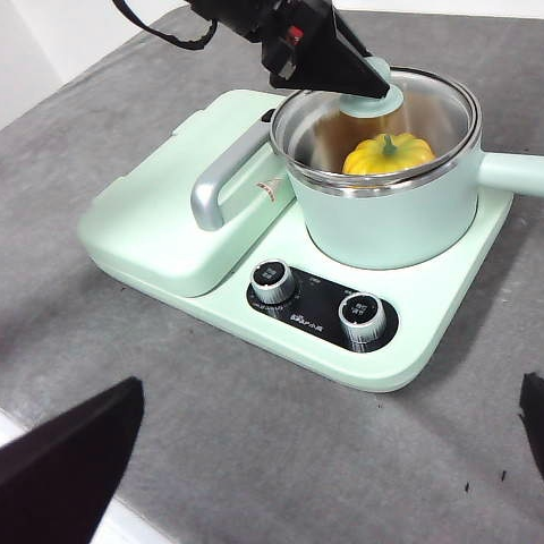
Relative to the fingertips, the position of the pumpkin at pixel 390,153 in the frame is higher.
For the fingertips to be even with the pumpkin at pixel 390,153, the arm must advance 33.4 cm.
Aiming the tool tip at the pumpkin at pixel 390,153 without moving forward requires 5.0 cm right and 0.8 cm up.
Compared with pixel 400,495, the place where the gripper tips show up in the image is higher.
